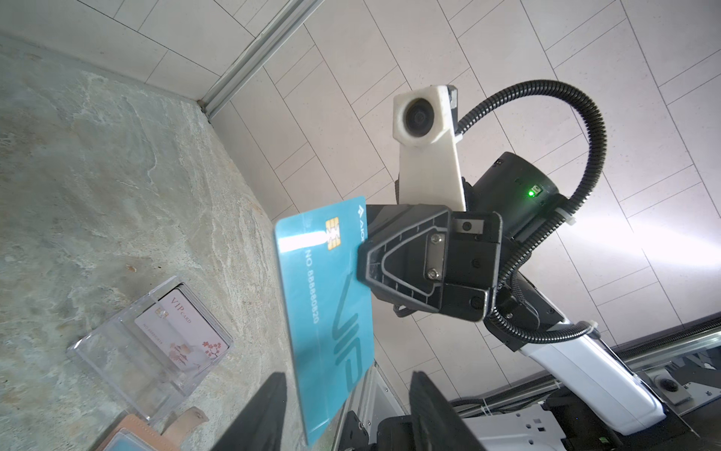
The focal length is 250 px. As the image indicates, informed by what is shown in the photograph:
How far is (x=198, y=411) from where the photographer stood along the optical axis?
286 mm

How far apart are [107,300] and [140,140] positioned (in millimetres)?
258

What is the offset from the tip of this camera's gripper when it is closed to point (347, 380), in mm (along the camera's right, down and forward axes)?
(-1, 16, 30)

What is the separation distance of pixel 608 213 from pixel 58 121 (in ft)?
3.102

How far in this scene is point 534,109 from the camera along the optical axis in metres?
0.520

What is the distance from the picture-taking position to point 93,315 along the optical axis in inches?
10.00

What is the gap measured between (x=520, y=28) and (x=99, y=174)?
0.747 meters

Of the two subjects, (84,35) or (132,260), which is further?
(84,35)

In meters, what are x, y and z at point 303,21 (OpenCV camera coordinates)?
(-0.101, -0.451, 0.561)

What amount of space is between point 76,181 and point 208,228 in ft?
0.541

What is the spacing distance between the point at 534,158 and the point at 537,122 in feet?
0.218

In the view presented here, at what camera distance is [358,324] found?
0.130 m

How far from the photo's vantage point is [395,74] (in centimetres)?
55.7

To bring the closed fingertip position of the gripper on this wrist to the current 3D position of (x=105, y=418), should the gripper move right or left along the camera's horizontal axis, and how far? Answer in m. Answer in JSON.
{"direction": "left", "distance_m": 0.221}

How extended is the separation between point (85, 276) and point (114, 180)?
0.138 metres

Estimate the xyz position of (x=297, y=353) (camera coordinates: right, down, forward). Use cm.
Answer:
(-2.0, 4.1, 9.5)

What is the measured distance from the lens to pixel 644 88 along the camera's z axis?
477 mm

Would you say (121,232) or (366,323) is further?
(121,232)

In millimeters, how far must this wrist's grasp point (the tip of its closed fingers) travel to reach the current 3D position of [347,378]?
33

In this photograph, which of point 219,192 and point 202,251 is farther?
point 219,192

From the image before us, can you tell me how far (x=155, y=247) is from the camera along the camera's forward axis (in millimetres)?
339

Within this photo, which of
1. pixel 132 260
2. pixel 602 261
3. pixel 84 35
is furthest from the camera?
pixel 602 261

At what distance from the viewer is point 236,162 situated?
2.202 feet

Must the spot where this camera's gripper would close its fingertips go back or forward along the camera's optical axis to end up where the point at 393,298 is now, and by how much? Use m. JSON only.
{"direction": "forward", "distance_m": 0.062}

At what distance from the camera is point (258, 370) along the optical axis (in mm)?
386

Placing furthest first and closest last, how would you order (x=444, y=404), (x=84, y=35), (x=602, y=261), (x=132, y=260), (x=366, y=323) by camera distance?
1. (x=602, y=261)
2. (x=84, y=35)
3. (x=132, y=260)
4. (x=366, y=323)
5. (x=444, y=404)

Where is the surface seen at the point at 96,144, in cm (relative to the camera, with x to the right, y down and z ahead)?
(-34.1, -11.8, 33.9)
